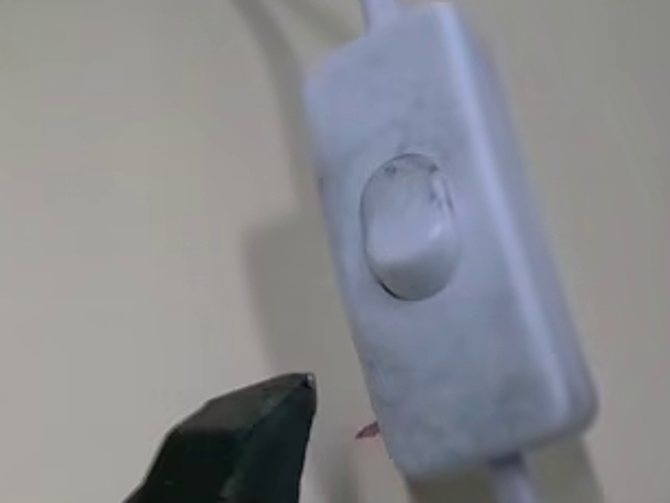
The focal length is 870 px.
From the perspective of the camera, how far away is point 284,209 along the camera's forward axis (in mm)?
154

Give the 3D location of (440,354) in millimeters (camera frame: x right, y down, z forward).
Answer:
(13, 13, 107)

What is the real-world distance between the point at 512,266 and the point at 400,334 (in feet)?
0.056

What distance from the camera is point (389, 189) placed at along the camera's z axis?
0.113 m

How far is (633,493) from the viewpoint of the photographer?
12.3 centimetres

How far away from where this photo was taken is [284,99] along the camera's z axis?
16.8 centimetres

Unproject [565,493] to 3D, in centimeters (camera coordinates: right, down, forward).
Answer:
(3.4, 3.6, 12.4)

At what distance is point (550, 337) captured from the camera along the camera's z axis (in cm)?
10.1

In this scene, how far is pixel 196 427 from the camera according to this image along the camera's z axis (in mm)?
85

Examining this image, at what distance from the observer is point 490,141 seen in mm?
110

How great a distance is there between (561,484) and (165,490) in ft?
0.234

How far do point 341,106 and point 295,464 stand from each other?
50mm

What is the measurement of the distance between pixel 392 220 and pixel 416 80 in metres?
0.020

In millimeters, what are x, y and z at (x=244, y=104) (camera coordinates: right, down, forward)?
(-16, -27, 167)

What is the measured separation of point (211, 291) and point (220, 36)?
2.26 inches

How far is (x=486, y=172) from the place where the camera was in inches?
4.24

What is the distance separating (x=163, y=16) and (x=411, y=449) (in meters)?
0.110

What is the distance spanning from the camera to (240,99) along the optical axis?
16.8 centimetres
